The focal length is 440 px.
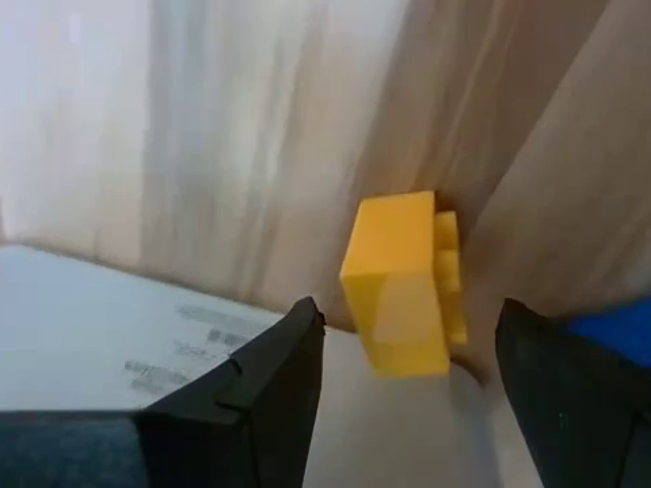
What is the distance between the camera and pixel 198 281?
0.14 m

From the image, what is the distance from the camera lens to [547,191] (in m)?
0.10

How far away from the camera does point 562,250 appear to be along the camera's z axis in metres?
0.11

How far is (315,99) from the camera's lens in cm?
10.3

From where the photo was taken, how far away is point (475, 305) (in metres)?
0.13

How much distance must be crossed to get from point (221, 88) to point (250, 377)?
6.9 cm

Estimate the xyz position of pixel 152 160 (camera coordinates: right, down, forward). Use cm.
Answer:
(-4.6, -2.2, 12.2)

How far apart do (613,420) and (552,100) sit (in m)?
0.07

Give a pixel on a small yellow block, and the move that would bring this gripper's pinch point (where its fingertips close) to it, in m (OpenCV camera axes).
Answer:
[402,282], offset (-0.005, -0.012, -0.017)

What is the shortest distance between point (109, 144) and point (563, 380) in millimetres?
121

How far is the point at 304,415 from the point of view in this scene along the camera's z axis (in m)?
0.09

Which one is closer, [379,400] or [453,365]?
[379,400]

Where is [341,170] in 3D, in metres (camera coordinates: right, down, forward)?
(0.004, -0.019, 0.112)

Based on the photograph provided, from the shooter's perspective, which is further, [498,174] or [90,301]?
[90,301]

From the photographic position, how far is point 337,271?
5.19 inches

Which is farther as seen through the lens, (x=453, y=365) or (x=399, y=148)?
(x=453, y=365)

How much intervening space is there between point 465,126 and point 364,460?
0.267 feet

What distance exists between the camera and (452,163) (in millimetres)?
105
